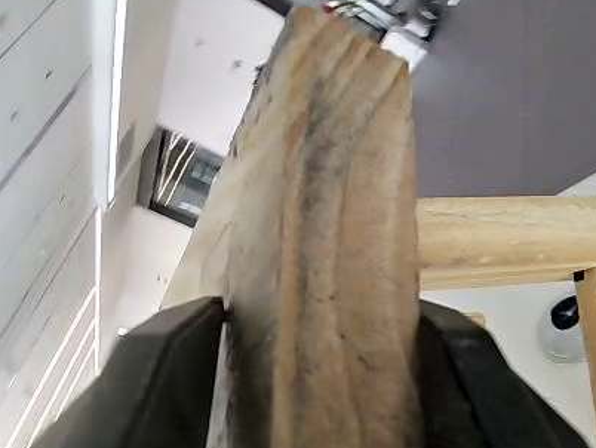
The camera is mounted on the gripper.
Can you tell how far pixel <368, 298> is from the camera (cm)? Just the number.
7.5
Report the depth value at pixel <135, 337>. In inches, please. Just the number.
2.8
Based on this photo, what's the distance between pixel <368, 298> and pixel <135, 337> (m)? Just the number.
0.038
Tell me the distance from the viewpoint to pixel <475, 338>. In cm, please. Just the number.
6.8
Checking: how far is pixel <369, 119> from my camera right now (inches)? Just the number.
3.7
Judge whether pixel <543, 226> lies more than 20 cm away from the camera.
no
